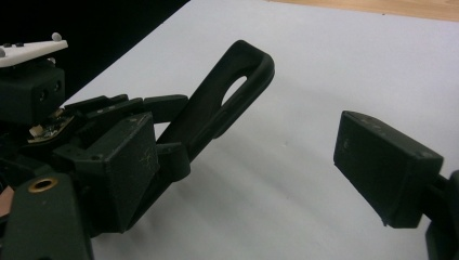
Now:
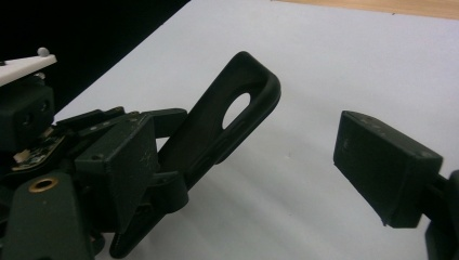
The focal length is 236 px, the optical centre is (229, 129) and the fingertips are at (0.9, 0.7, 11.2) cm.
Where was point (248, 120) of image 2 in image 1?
[246, 94]
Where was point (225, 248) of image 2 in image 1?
[223, 227]
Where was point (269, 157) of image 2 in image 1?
[265, 145]
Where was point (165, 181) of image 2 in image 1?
[169, 150]
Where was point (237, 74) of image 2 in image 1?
[235, 59]
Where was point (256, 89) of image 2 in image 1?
[251, 70]
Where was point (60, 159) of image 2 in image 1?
[70, 136]
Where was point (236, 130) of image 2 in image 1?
[235, 103]
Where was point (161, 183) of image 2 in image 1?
[166, 152]
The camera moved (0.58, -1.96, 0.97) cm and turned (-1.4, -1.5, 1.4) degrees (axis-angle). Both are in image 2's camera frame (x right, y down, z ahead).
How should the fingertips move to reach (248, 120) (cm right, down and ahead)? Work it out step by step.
Same point in image 1: (246, 94)
Lens distortion: small
Corrected for the turn = (246, 94) rotated by (1.4, 1.5, -1.4) degrees = (251, 88)
Shift in y = 88 - 120 = -32 px
Pixels from centre = 88 - 129 = -41 px
Depth = (focal length * move down - pixels from centre * move ahead) / shift = (236 * (-1.96) - (-41) * 0.97) / (-32) = (-462.56 - (-39.77)) / (-32) = -422.79 / (-32) = 13.2 cm
Right of the camera = (x - centre x) * depth / focal length = (248 - 229) * 13.2 / 236 = 1.1 cm
Down from the camera = (y - centre y) * depth / focal length = (120 - 129) * 13.2 / 236 = -0.5 cm
Offset = (right, down, depth) - fingertips = (1.1, -0.5, 13.2) - (0.9, 0.7, 11.2) = (0.2, -1.2, 2.0) cm
If I closed now, would that point be between the fingertips? no
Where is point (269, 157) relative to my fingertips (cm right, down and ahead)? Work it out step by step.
Same point in image 1: (265, 145)
Lens distortion: small
Corrected for the turn = (265, 145) rotated by (1.4, 1.5, -1.4) degrees = (272, 138)
Shift in y = 138 - 157 = -19 px
Pixels from centre = 138 - 129 = 9 px
Depth = (focal length * move down - pixels from centre * move ahead) / shift = (236 * (-1.96) - 9 * 0.97) / (-19) = (-462.56 - 8.73) / (-19) = -471.29 / (-19) = 24.8 cm
Right of the camera = (x - centre x) * depth / focal length = (269 - 229) * 24.8 / 236 = 4.2 cm
Down from the camera = (y - centre y) * depth / focal length = (157 - 129) * 24.8 / 236 = 2.9 cm
Offset = (right, down, depth) - fingertips = (4.2, 2.9, 24.8) - (0.9, 0.7, 11.2) = (3.3, 2.2, 13.6) cm
If I closed now, would that point be between the fingertips? no
